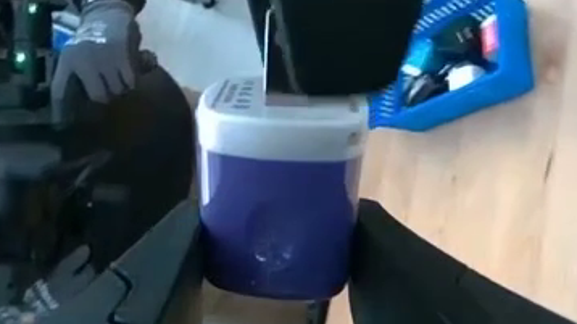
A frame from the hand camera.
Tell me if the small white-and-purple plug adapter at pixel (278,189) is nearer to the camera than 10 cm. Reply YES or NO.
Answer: YES
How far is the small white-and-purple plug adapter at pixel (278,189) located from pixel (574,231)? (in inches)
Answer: approximately 14.8 in
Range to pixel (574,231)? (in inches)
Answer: approximately 15.6 in
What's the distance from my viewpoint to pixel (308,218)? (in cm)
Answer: approximately 8.6 cm
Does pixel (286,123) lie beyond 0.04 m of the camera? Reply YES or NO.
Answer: YES
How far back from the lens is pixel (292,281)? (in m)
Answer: approximately 0.090 m
